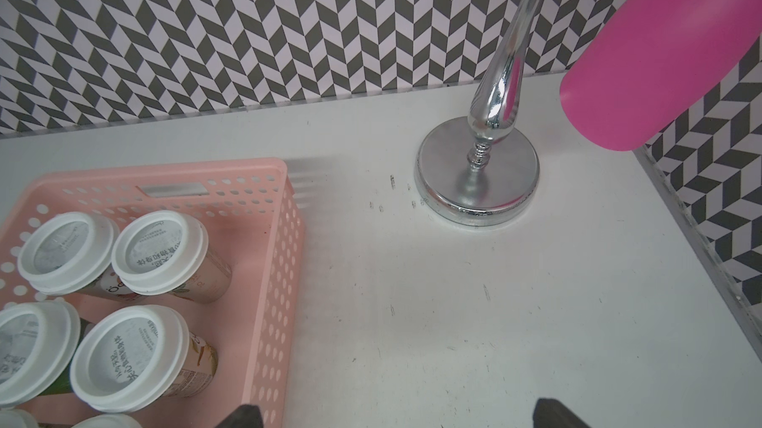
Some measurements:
[INFO] the basket near (277, 292) sideways distance from gripper (centimeters; count left as positive): 8.7
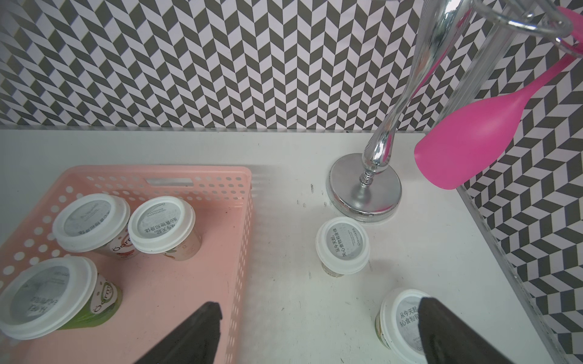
[INFO] the loose cup near (342, 244) sideways distance from gripper (centimeters; count left as positive): -4.6
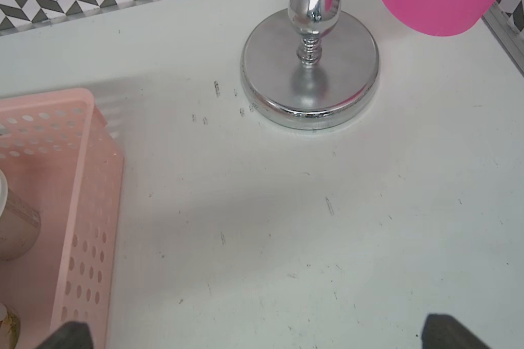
[INFO] the chrome stand near (310, 80) sideways distance from gripper (centimeters; count left as positive): -7.6
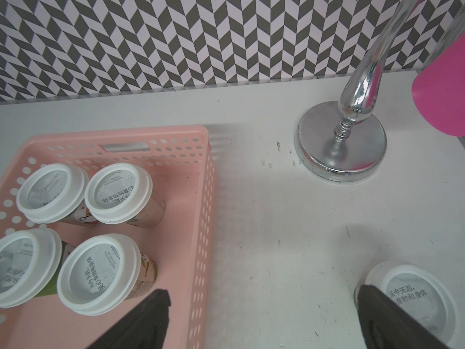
[INFO] the chrome stand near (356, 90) sideways distance from gripper (centimeters; count left as positive): -13.5
